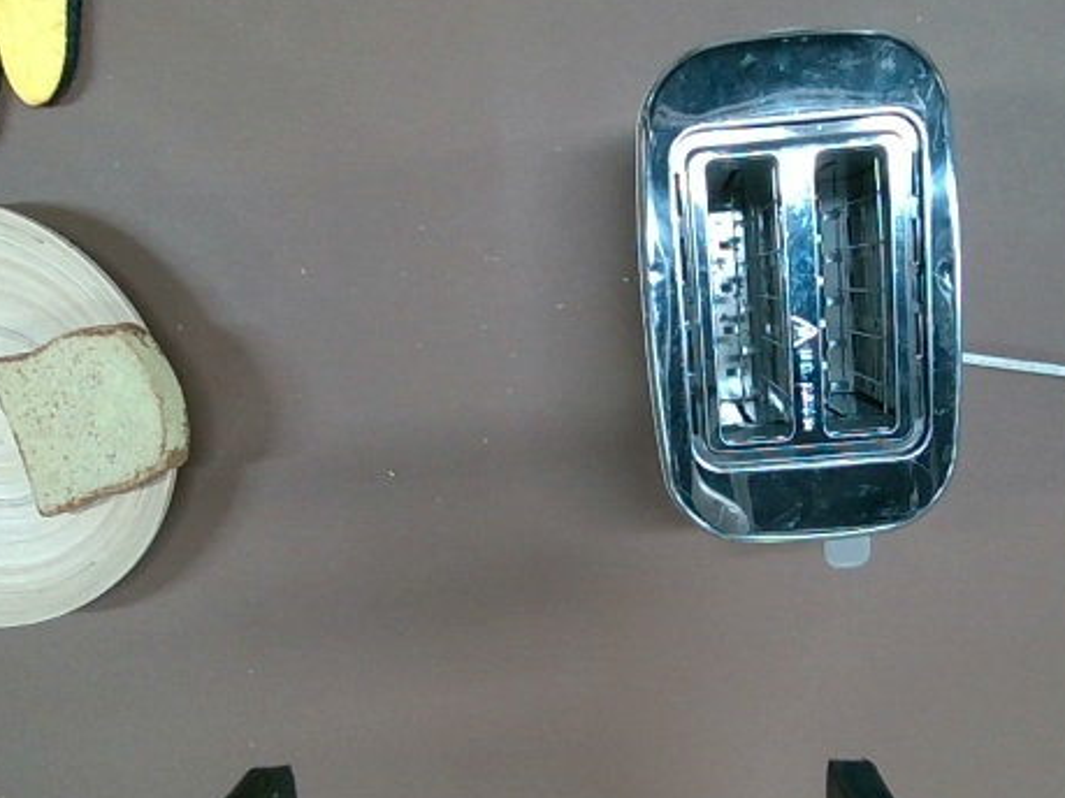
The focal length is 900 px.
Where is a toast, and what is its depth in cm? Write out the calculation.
Location: (84, 416)
Opposite edges: (67, 336), (125, 492)
Apparent size = sqrt((125 - 67)**2 + (492 - 336)**2) = 166 px
True size ~ 11.1 cm
Depth = focal length * true size / apparent size = 900 * 11.1 / 166 = 60.2 cm
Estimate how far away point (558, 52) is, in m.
0.596
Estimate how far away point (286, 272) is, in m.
0.632
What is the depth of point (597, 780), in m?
0.689
